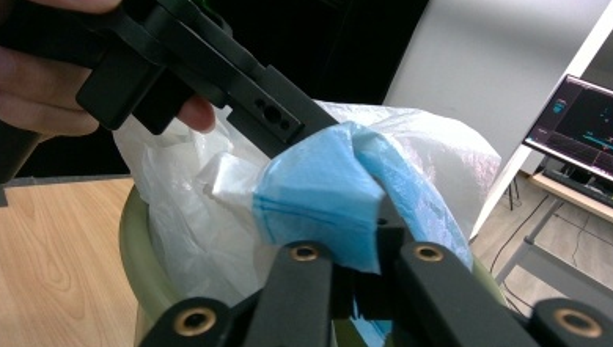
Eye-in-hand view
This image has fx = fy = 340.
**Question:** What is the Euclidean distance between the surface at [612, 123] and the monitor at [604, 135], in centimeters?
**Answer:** 6 centimeters

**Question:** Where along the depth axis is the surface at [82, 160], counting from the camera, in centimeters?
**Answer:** 127 centimeters, roughly.

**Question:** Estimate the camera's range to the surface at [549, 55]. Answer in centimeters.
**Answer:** Looks like 149 centimeters.

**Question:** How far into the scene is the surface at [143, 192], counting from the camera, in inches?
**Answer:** Roughly 7 inches from the viewpoint.

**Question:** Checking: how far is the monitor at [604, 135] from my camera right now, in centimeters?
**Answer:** Approximately 148 centimeters.

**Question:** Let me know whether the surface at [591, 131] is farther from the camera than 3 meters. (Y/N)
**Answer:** N

